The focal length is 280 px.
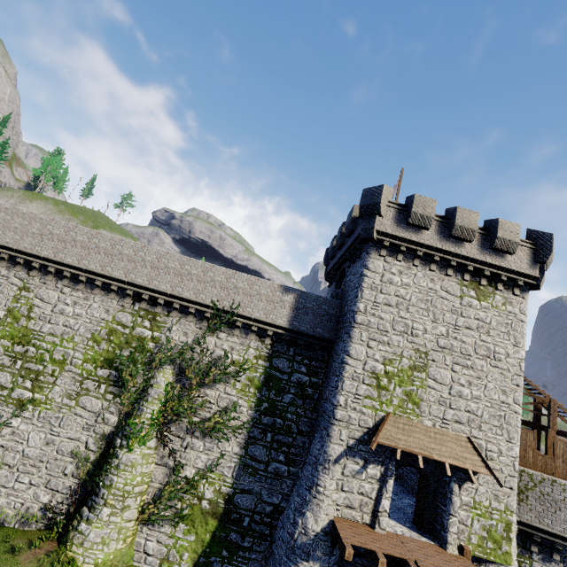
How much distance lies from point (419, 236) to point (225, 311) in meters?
12.3

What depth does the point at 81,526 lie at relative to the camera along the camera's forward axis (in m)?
13.8

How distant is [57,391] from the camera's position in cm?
1614

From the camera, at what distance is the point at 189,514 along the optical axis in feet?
49.6

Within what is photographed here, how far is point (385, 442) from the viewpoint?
13.3 metres

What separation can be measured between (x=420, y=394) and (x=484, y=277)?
774 cm

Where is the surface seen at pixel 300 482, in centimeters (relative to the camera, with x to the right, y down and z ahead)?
(86, 992, 1414)

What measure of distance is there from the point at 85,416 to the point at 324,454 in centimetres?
1334

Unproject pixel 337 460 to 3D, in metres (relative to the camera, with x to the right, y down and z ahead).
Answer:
(2.62, 8.51, 13.65)

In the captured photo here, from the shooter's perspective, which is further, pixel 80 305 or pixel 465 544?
pixel 80 305

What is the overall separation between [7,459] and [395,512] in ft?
69.1

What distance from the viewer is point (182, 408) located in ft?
52.5

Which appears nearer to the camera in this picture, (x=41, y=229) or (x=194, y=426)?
(x=194, y=426)

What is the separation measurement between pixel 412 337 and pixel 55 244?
22.0 m

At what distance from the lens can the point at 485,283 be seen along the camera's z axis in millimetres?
16203

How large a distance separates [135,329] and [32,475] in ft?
29.2

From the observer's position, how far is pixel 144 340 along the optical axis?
17.0 meters

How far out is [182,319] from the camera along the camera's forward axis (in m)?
17.6

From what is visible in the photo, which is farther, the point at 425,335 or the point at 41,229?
the point at 41,229

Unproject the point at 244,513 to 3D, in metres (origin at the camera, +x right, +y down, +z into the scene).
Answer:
(-2.09, 12.49, 15.41)

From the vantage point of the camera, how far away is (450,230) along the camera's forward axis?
16281 mm
